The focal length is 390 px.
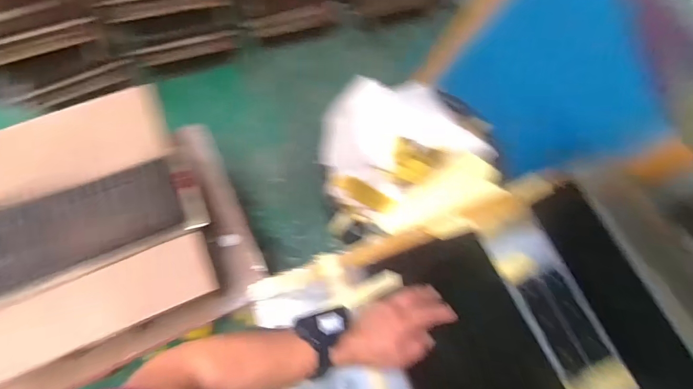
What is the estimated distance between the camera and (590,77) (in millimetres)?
1065

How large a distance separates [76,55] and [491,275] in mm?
1548

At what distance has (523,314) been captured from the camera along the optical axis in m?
0.65

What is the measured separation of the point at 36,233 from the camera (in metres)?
0.63

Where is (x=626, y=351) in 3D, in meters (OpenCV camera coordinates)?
(0.479, 0.269, 0.714)

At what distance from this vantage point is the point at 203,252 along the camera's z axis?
73.2 centimetres

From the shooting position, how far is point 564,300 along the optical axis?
0.66m

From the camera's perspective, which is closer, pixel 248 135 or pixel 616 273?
pixel 616 273

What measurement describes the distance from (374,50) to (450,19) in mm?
363

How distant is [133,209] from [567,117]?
1.18 metres

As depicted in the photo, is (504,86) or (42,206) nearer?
(42,206)

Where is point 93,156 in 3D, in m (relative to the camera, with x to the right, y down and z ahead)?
(-0.612, -0.092, 0.901)

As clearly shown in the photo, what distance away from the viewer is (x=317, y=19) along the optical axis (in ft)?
5.69

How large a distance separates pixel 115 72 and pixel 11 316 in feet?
3.74

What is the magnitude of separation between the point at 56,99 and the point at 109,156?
776 millimetres

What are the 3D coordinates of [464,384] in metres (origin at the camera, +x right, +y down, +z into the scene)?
(0.201, 0.327, 0.700)

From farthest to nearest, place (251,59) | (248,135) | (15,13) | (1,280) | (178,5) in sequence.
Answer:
(248,135), (251,59), (178,5), (15,13), (1,280)

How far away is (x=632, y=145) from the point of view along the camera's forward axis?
967 mm

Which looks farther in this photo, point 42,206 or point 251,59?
point 251,59

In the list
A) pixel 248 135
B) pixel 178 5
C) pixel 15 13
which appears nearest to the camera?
pixel 15 13

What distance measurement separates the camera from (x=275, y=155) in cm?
189.5

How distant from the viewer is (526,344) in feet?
2.08

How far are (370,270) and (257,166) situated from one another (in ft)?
4.49
